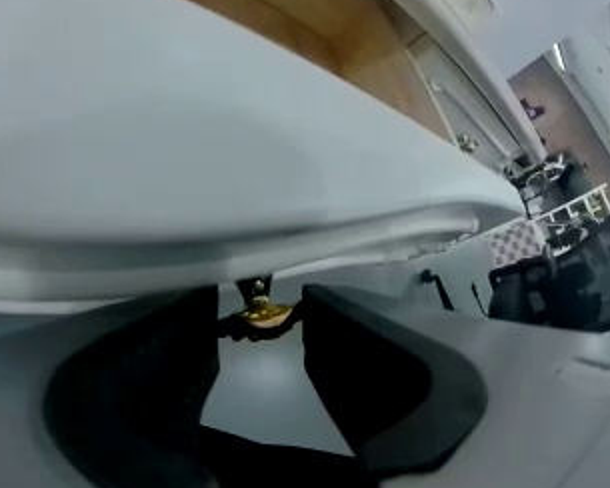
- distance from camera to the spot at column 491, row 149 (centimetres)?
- 49.2 cm
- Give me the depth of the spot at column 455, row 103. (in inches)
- 14.3 in
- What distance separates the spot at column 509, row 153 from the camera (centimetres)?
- 51.6 cm
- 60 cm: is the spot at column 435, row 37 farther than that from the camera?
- nope
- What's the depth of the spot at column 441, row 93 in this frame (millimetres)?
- 343 mm
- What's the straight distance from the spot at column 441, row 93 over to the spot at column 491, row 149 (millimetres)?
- 219 mm
